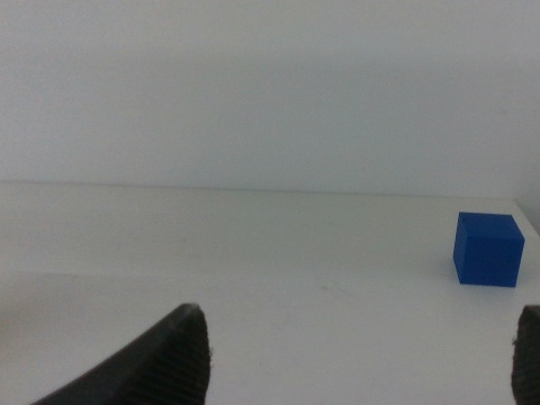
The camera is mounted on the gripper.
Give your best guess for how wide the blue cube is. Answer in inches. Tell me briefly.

Just about 2.4 inches.

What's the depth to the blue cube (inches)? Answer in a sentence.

I'd estimate 18.4 inches.

